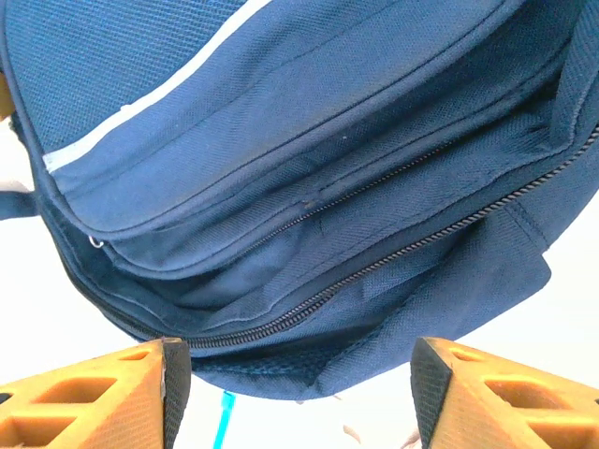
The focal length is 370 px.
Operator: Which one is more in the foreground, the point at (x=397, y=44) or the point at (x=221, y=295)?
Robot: The point at (x=397, y=44)
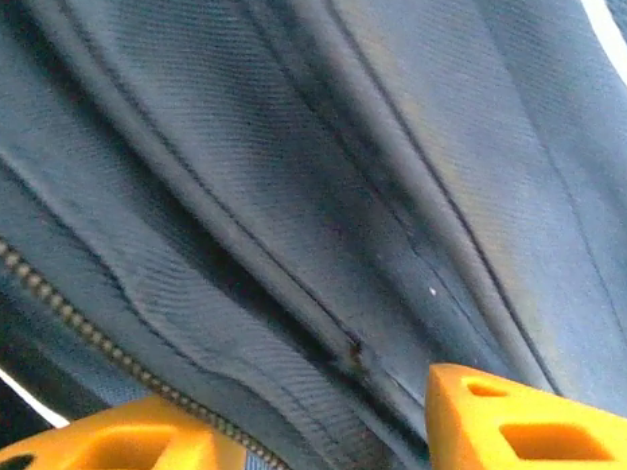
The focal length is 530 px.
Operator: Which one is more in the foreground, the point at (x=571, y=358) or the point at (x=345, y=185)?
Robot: The point at (x=345, y=185)
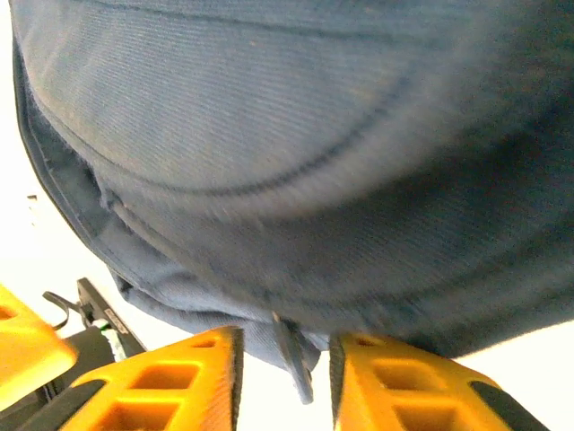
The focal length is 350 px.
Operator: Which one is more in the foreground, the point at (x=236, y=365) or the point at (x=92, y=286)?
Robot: The point at (x=236, y=365)
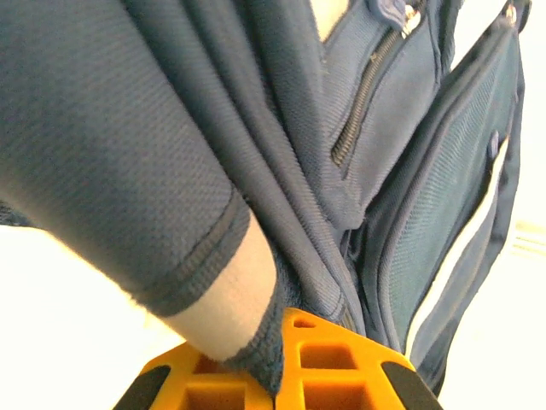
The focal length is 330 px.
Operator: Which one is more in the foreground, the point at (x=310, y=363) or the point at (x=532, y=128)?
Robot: The point at (x=310, y=363)
